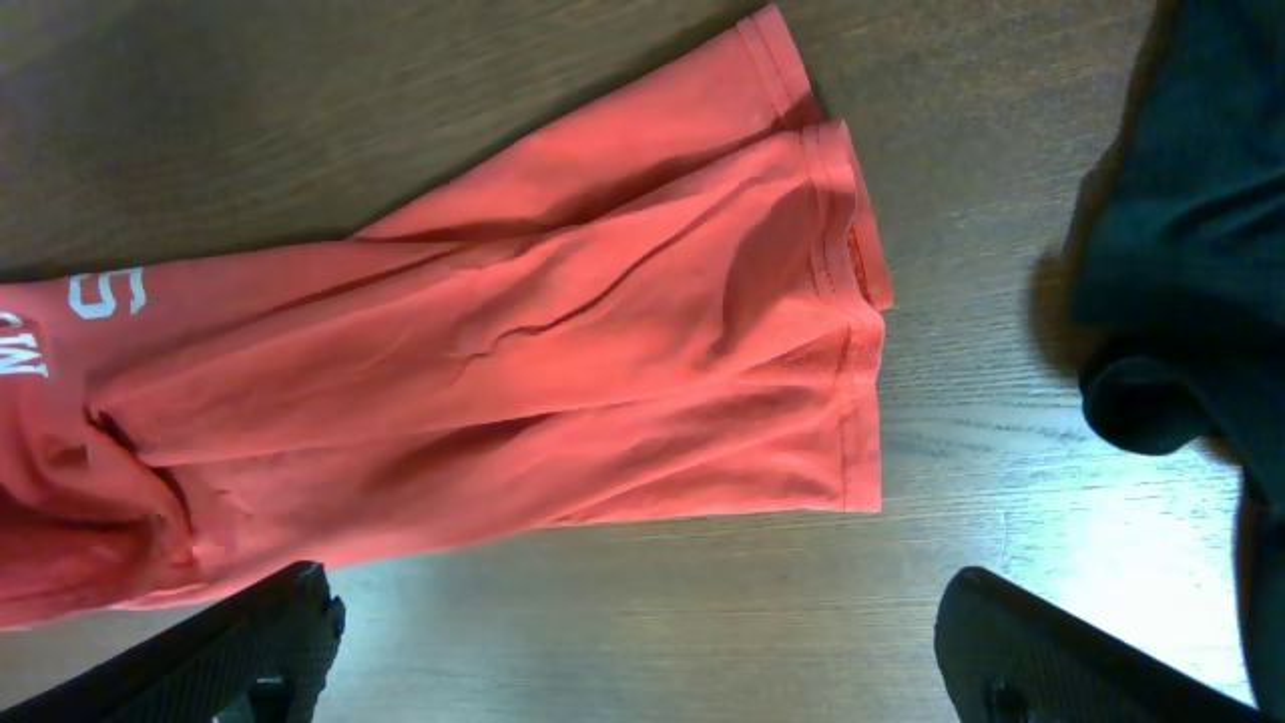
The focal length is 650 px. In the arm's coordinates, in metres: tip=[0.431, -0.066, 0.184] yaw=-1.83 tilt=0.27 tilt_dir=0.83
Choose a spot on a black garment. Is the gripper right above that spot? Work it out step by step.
Black garment: pixel (1203, 201)
Spot straight below the gripper: (742, 330)
Gap right in the image ≈ 0.145 m
Gap up in the image ≈ 0.048 m
Image right, in the arm's axes = (cos(yaw), sin(yaw)) = (cos(-1.83), sin(-1.83)) = (-0.256, -0.967)
Image up, in the arm's axes = (-sin(yaw), cos(yaw)) = (0.967, -0.256)
Move = gap right * image right + gap up * image up = 0.145 * (-0.256, -0.967) + 0.048 * (0.967, -0.256) = (0.009, -0.153) m
New position = tip + move = (0.431, -0.066) + (0.009, -0.153) = (0.440, -0.219) m
Length of the move = sqrt(0.009^2 + (-0.153)^2) = 0.153 m
Lined up (within 0.02 m)? 0.153 >= 0.02, so no
